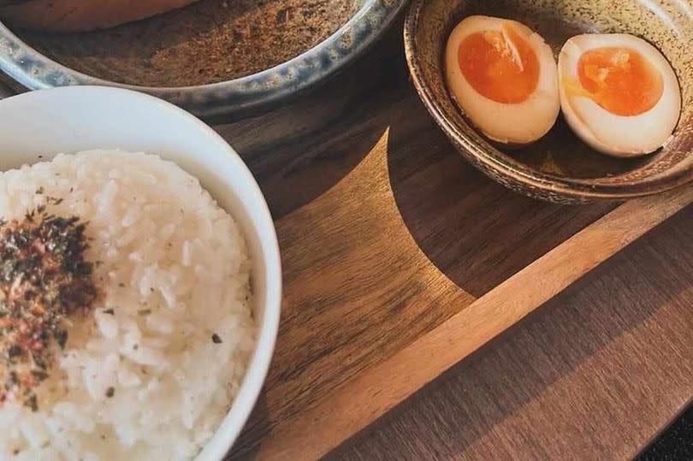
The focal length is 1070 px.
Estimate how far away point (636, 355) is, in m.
0.382
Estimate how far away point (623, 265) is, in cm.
39.7
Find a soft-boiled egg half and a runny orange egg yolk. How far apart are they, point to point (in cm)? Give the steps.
Soft-boiled egg half: pixel (503, 78), depth ≈ 40.1 cm
Runny orange egg yolk: pixel (619, 80), depth ≈ 40.7 cm
Offset across the image ≈ 4.5 cm
Depth offset = 40.7 − 40.1 = 0.6 cm
Total distance = √(offset across the image² + depth offset²) = √(4.5² + 0.6²) = 4.5 cm
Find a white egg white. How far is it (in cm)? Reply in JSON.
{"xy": [501, 113], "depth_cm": 39.4}
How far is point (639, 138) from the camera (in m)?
0.397
